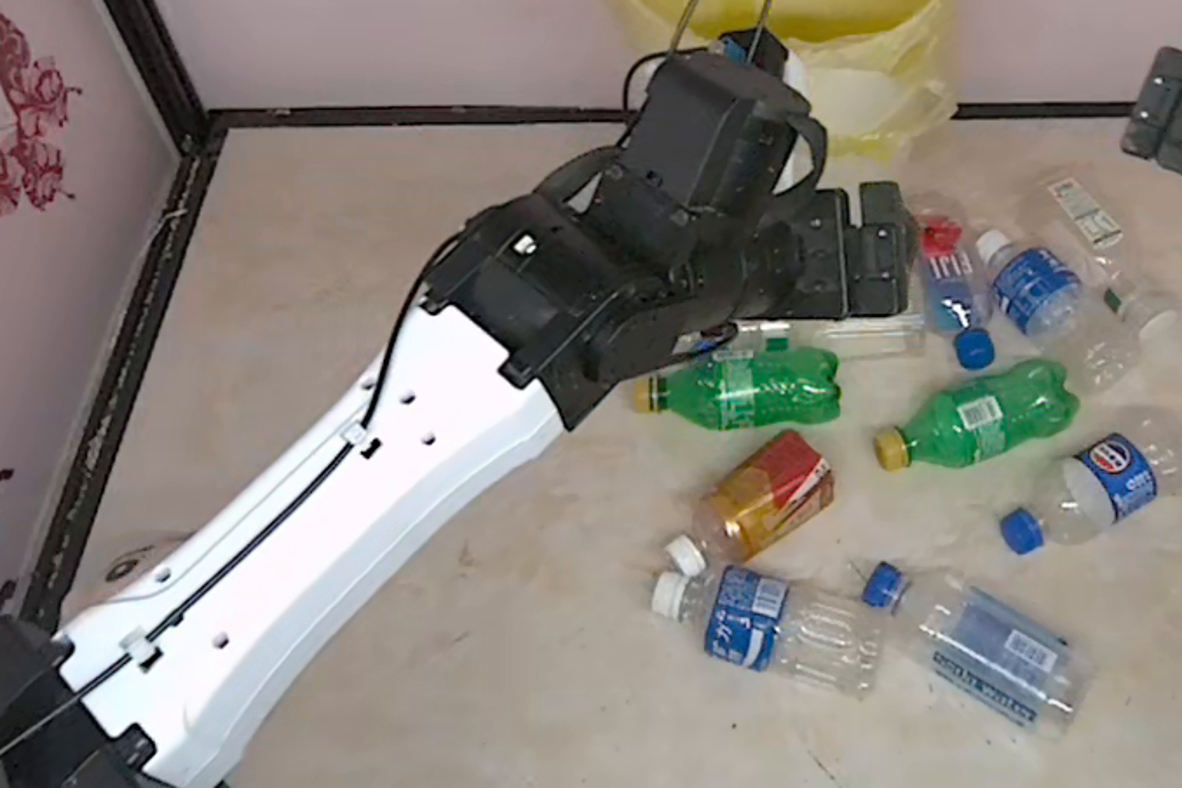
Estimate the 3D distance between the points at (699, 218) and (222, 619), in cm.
23.3
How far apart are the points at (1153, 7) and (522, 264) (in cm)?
88.2
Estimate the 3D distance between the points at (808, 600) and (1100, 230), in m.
0.409
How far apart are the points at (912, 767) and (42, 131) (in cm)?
83.2
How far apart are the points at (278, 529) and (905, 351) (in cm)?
67.6
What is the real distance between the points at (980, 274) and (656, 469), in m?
0.314
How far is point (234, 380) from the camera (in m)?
1.047
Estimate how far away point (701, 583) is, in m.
0.885
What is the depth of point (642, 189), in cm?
52.2
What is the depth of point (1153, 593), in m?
0.934
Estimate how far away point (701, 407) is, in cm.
97.9
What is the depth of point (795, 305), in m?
0.631
